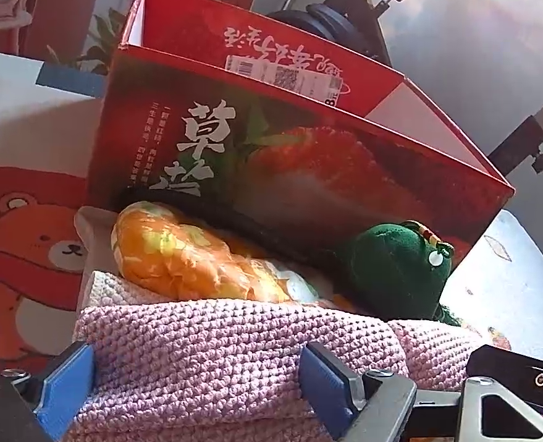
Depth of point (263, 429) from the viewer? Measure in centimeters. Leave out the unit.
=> 14
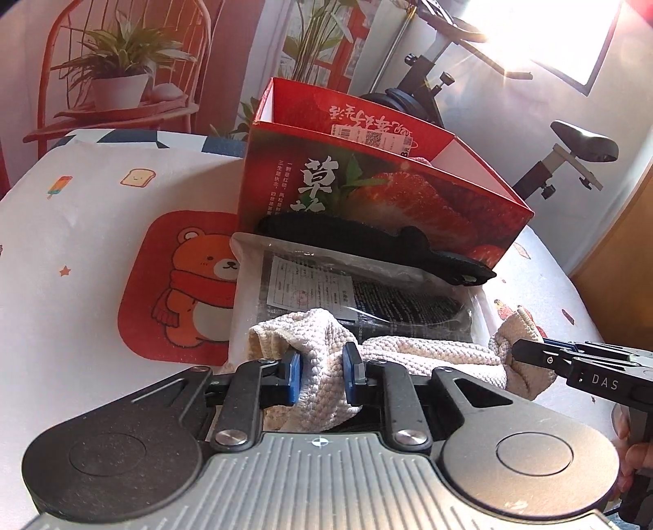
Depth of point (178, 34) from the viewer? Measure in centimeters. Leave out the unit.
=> 48
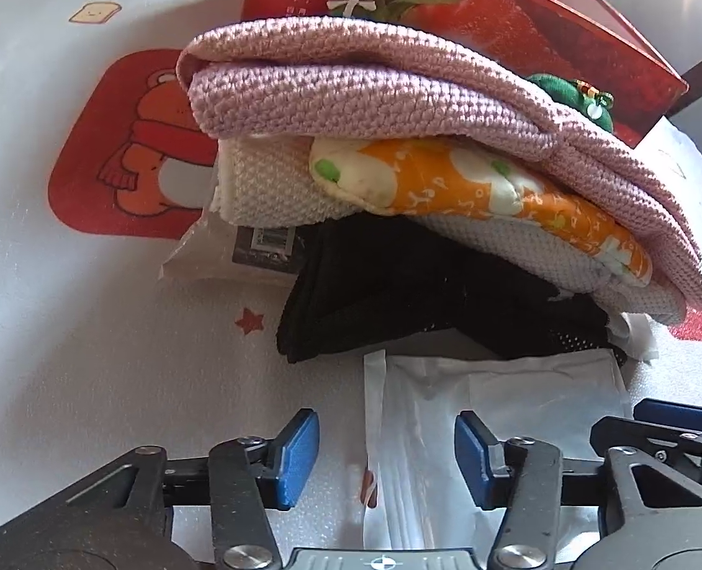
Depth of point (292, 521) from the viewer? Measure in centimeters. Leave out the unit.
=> 16
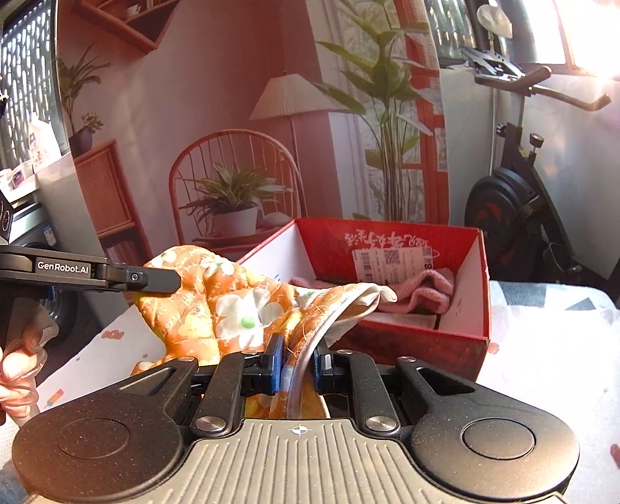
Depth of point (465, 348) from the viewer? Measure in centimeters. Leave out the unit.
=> 20
